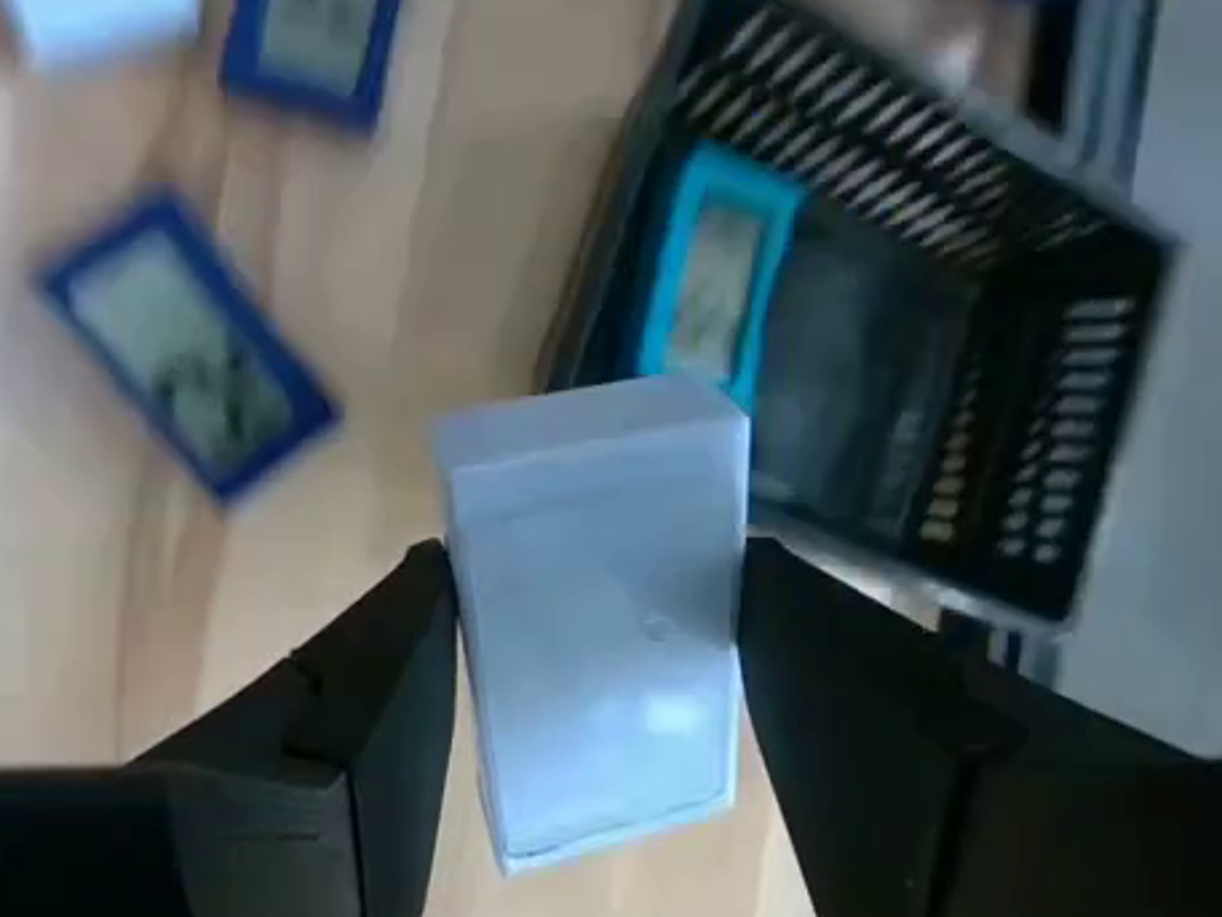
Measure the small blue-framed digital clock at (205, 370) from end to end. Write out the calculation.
True span: about 5.9 cm
Edges: (102, 234), (276, 464)
Apparent span = sqrt((276 - 102)^2 + (464 - 234)^2) = 288 px
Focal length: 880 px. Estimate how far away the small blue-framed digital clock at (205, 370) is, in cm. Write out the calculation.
Depth = focal length * true span / apparent span = 880 * 5.9 / 288 = 18.0 cm
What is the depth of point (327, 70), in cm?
19.1
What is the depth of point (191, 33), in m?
0.19
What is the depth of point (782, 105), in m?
0.21
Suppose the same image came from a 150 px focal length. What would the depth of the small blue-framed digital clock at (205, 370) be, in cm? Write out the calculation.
Depth = focal length * true span / apparent span = 150 * 5.9 / 288 = 3.1 cm
